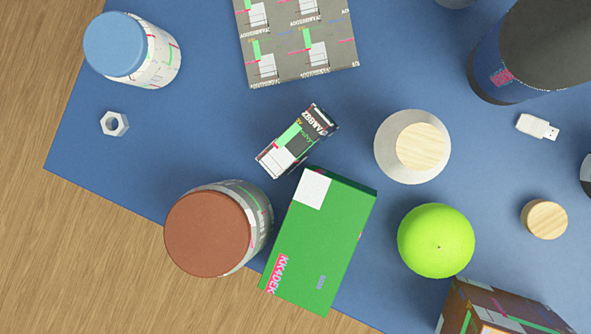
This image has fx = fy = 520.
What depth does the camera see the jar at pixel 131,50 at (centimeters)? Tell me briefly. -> 49.4 cm from the camera.
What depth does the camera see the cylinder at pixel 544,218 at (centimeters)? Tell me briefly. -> 50.5 cm from the camera.
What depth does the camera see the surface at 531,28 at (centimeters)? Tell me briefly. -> 33.2 cm from the camera.
